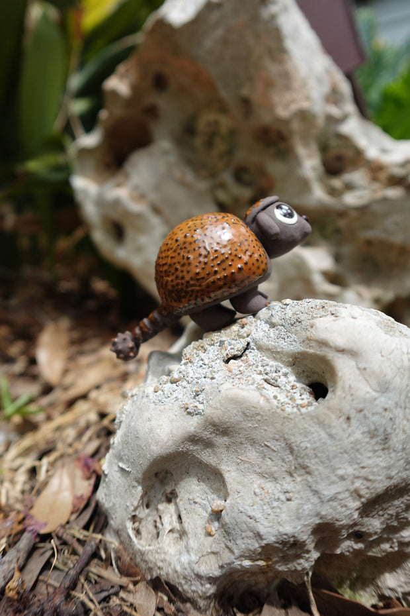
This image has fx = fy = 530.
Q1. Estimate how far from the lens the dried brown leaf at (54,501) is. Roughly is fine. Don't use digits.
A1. Twenty-five centimetres

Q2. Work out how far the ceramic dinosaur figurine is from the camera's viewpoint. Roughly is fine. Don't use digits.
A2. Twenty-one centimetres

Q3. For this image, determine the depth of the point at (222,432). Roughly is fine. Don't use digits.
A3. Twenty centimetres

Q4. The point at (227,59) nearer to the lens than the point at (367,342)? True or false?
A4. False

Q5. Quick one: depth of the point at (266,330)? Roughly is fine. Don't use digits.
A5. Twenty-two centimetres

